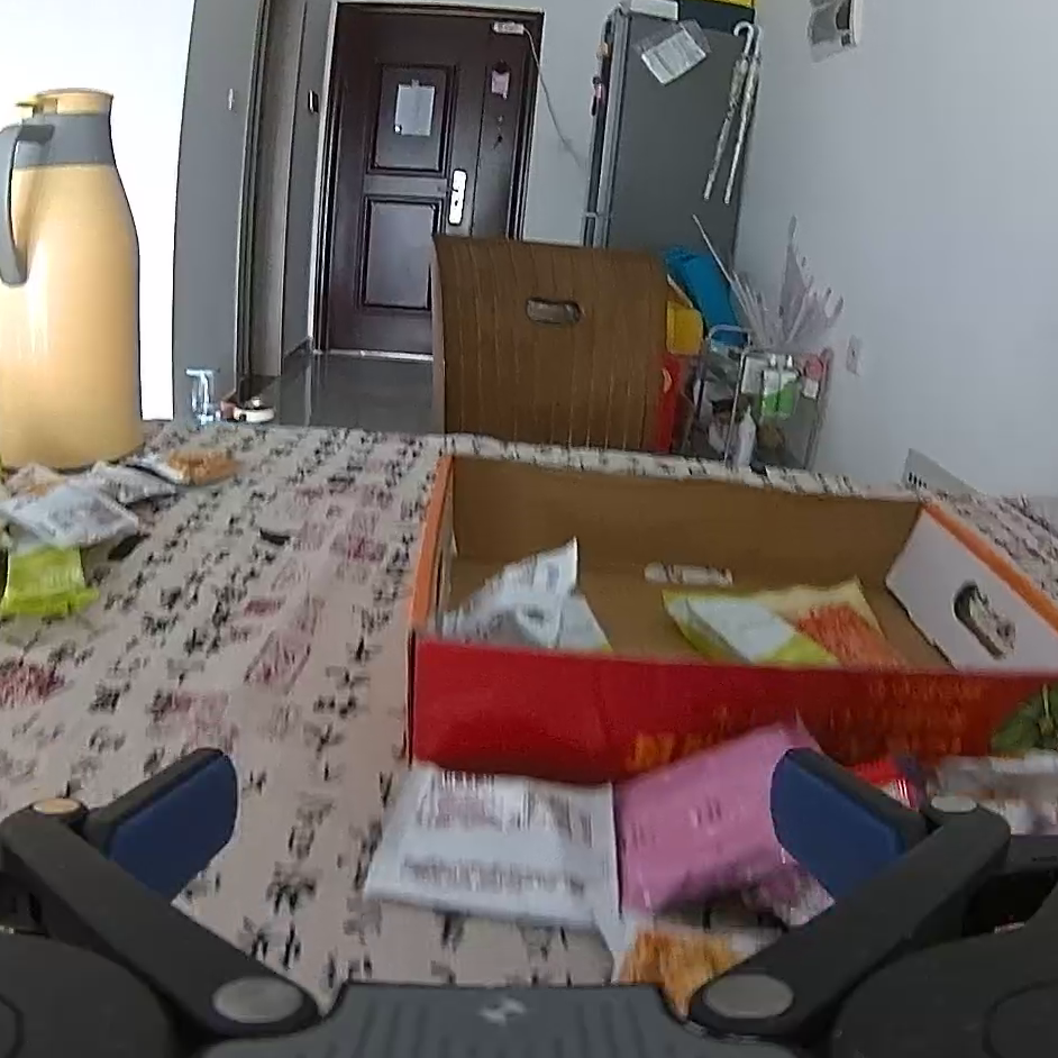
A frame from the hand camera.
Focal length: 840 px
<question>If the white packet at (509, 848) were moved to exactly where the cream thermos jug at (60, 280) is, would it look bigger in the photo?</question>
<answer>No</answer>
<question>At a constant speed, which of the cream thermos jug or the white packet at (509, 848) would the camera reach sooner if heading straight for it?</question>
<answer>The white packet</answer>
<question>If the robot grabbed the cream thermos jug when it meant to grab the white packet at (509, 848), did it err to the right or left?</question>
<answer>Left</answer>
<question>Suppose the red cardboard box at (995, 675) and a cup placed at the exact middle of the image trade positions. Which way does the red cardboard box at (995, 675) travel, right or left?</question>
<answer>Left</answer>
<question>If I crop a thin strip at a time from the left side, which of the white packet at (509, 848) or the cream thermos jug stays in the picture longer?</question>
<answer>The white packet</answer>
<question>Compared with the cream thermos jug, does the white packet at (509, 848) have more room between it and the photo's top edge?</question>
<answer>Yes</answer>
